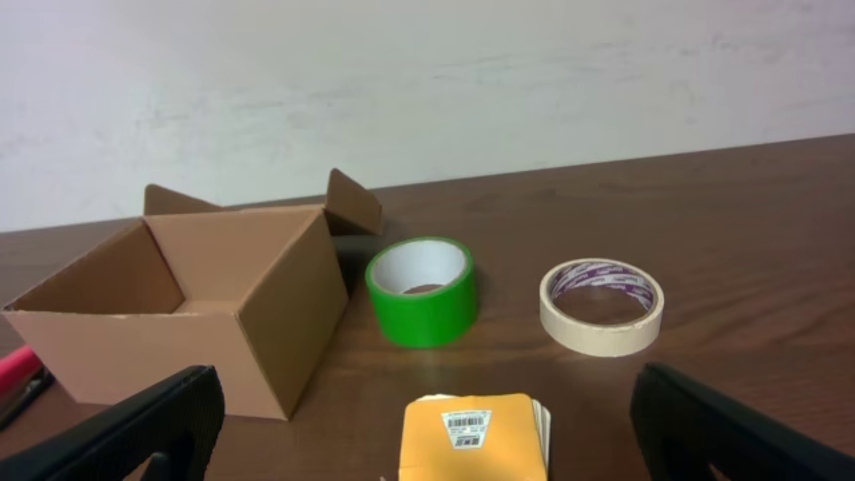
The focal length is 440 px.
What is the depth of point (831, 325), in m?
0.30
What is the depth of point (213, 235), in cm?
40.4
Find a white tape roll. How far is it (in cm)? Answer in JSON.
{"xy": [607, 341], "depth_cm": 30.1}
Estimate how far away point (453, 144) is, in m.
0.60
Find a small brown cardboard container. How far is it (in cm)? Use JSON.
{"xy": [209, 287], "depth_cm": 43.9}
